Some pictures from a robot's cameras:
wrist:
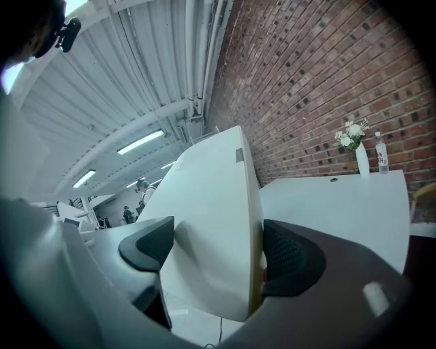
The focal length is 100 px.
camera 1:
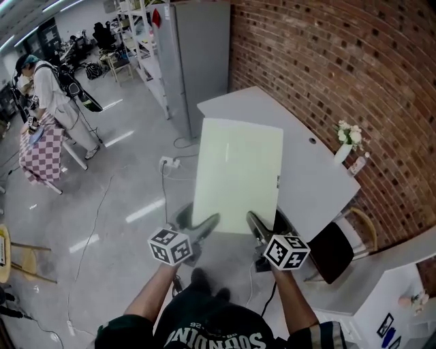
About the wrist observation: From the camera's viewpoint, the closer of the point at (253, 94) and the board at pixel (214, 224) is the board at pixel (214, 224).
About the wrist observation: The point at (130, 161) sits 3.24 m from the camera.
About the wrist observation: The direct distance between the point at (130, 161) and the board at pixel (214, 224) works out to 4.61 m.
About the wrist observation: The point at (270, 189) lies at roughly 1.04 m from the camera.
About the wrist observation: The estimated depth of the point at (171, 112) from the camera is 1.94 m.
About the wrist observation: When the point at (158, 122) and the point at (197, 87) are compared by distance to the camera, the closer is the point at (197, 87).
